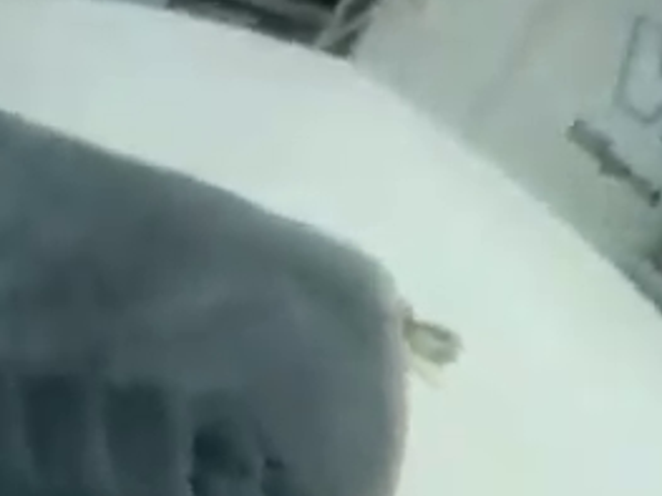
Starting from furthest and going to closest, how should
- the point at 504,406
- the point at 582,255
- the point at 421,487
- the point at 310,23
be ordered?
the point at 310,23 > the point at 582,255 > the point at 504,406 > the point at 421,487

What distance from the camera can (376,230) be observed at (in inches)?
13.57

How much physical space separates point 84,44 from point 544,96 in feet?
7.687

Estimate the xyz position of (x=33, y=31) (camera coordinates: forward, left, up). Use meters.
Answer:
(0.382, 0.244, 0.199)

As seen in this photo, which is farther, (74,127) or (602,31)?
(602,31)

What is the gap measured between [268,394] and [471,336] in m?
0.188

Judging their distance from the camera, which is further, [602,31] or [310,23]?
[310,23]

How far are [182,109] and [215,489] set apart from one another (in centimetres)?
30.8

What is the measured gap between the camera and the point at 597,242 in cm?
232.5

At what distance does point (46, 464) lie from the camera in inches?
3.73

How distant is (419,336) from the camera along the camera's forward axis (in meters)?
0.251

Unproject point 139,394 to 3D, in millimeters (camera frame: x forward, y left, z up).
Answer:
(117, 45, -34)

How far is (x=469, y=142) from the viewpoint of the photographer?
2.535 meters

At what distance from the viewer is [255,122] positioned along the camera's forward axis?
412mm

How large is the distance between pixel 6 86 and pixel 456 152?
0.637 metres

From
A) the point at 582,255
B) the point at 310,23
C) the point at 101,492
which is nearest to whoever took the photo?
the point at 101,492

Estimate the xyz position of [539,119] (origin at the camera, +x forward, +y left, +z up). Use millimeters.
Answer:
(2363, -986, 639)

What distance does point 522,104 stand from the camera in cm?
238.5

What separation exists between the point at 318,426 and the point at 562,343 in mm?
298

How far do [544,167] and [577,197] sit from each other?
0.209m

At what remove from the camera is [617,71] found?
2.146 m

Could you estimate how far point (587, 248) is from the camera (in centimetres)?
77.6

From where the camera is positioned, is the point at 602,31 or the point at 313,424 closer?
the point at 313,424
